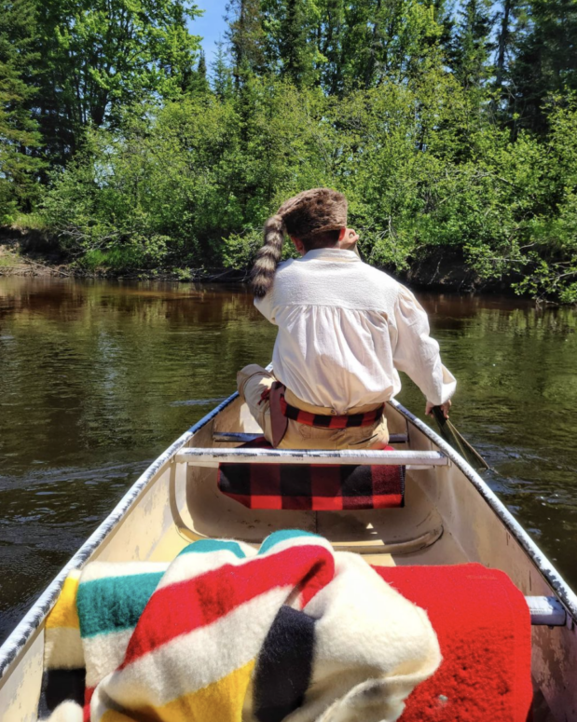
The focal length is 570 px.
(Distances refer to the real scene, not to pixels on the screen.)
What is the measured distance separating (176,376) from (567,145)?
1373cm

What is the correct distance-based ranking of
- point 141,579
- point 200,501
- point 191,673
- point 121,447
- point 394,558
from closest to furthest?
point 191,673, point 141,579, point 394,558, point 200,501, point 121,447

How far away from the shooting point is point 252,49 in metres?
30.0

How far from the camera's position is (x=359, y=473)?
2744 mm

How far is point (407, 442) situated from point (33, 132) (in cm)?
3430

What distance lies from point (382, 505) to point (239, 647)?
1.79m

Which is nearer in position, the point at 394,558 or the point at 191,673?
the point at 191,673

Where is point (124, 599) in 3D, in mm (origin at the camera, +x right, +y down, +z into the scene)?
(-376, 547, 1302)

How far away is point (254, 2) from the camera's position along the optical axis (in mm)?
30828

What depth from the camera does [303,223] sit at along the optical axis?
269 cm

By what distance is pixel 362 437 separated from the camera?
2857 millimetres

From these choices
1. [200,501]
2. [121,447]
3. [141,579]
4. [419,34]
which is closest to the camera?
[141,579]

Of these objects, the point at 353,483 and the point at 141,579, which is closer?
the point at 141,579

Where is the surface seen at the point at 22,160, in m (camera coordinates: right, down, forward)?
(-14.71, -11.10, 31.44)

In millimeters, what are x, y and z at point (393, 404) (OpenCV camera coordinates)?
(763, 317, 4113)

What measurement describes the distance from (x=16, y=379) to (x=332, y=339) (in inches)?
246

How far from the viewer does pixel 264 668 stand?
112 cm

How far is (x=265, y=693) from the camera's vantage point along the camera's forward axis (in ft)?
3.71

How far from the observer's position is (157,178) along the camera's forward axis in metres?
25.8

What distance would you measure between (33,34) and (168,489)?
3801 centimetres

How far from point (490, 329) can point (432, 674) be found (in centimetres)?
1219

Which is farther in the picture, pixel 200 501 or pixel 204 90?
pixel 204 90

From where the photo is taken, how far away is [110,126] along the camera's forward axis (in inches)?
1399
